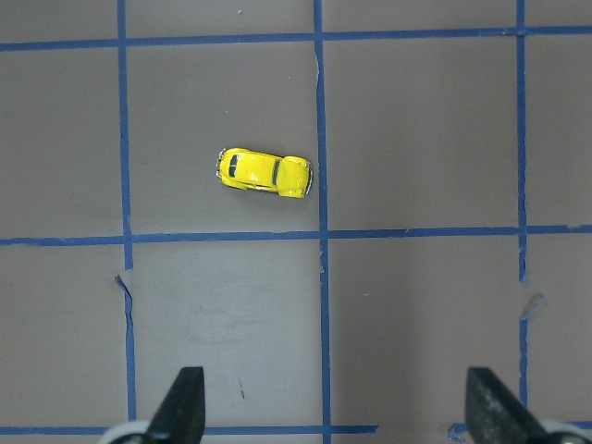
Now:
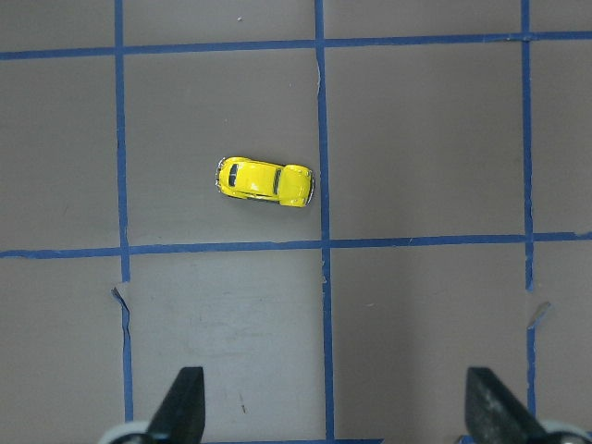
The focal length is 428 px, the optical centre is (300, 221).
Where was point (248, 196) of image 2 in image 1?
[248, 187]
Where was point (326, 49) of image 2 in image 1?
[324, 42]
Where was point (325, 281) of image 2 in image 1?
[322, 271]
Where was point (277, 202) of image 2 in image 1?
[277, 192]
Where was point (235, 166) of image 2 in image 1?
[235, 157]
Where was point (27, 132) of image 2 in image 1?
[32, 123]
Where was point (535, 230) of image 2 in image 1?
[528, 223]
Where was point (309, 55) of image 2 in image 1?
[308, 47]
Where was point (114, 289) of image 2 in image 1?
[117, 276]
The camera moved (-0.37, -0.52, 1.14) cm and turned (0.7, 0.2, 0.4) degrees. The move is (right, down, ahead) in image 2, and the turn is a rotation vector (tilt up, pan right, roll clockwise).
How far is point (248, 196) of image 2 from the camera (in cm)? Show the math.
Match in image 1: (248, 187)
Lens distortion: small
Corrected for the turn = (248, 187) rotated by (-0.7, -0.2, -0.4) degrees = (246, 193)
Shift in y = 193 − 196 = -3 px, too small to triangulate
Depth by eye ≈ 49.3 cm
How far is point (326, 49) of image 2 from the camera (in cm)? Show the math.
Match in image 1: (324, 42)
Lens distortion: small
Corrected for the turn = (324, 42) rotated by (-0.7, -0.2, -0.4) degrees = (321, 48)
Shift in x = 321 − 326 = -5 px, too small to triangulate
Depth by eye ≈ 50.7 cm
